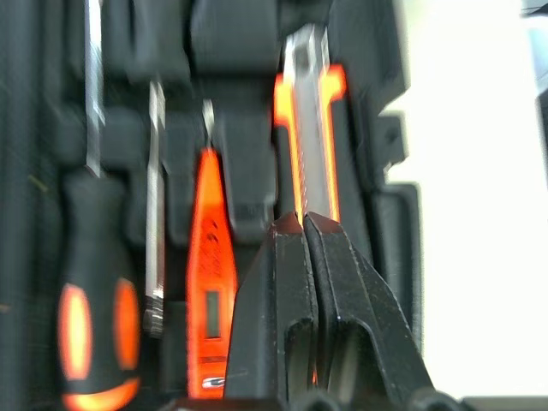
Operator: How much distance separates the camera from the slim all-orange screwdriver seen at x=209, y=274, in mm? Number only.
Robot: 119
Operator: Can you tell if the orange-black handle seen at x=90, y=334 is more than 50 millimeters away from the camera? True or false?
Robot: true
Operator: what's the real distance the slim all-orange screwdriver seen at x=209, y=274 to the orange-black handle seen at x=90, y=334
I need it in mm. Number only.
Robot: 42
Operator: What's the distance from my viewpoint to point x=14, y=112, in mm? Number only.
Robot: 112
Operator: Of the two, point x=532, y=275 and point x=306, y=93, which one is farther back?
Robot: point x=532, y=275
